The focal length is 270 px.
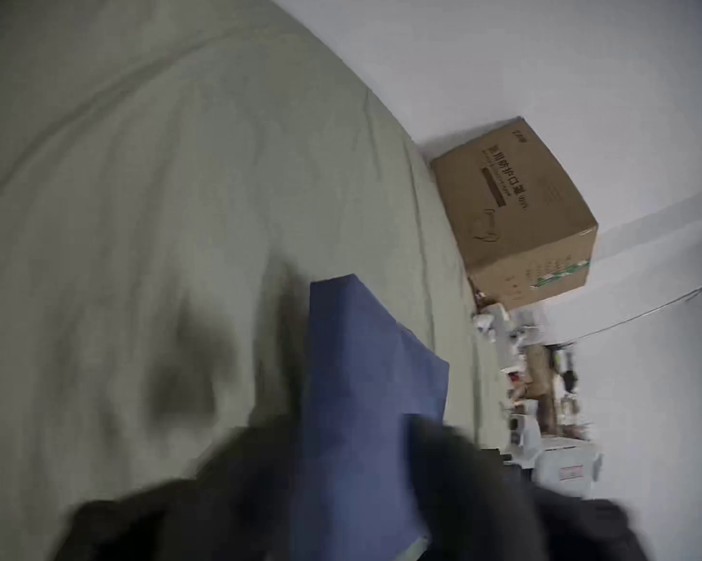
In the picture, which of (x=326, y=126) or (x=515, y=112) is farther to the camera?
(x=515, y=112)

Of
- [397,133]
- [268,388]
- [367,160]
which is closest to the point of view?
[268,388]

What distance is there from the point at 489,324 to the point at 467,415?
0.382 m

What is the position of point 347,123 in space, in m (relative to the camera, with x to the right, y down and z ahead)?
(-0.007, -0.296, 0.461)

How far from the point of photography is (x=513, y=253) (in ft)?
2.557

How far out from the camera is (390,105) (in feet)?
2.989

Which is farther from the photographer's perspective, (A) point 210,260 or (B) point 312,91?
(B) point 312,91

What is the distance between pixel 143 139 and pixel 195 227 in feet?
0.274

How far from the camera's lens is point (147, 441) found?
8.9cm

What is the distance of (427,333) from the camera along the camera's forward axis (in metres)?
0.402

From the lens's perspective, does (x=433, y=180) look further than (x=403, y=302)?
Yes

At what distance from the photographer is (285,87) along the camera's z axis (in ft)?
1.093

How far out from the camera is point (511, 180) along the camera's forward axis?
868 mm

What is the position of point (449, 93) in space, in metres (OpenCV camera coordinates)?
(0.372, -0.727, 0.854)

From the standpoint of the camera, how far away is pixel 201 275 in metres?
0.151

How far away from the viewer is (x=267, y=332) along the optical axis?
6.93 inches

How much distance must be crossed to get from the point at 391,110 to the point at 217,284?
105.5 cm

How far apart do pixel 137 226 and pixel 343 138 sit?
0.371 meters

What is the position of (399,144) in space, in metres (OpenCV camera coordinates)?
(0.141, -0.407, 0.744)

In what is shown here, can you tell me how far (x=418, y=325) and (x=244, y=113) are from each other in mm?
348

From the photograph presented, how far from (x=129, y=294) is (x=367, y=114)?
0.673 m

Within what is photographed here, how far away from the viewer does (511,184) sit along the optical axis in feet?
2.832

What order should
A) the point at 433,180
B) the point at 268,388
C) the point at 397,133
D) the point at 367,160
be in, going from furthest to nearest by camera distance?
the point at 433,180 > the point at 397,133 > the point at 367,160 > the point at 268,388
